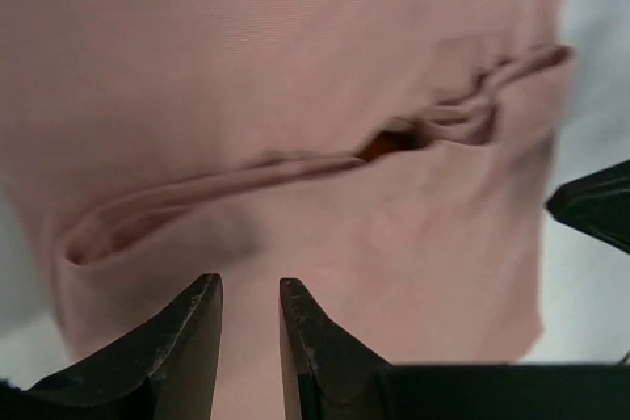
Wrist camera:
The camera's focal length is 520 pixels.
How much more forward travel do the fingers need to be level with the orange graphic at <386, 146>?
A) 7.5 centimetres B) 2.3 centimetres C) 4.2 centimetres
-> A)
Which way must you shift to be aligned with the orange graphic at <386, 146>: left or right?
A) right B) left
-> A)
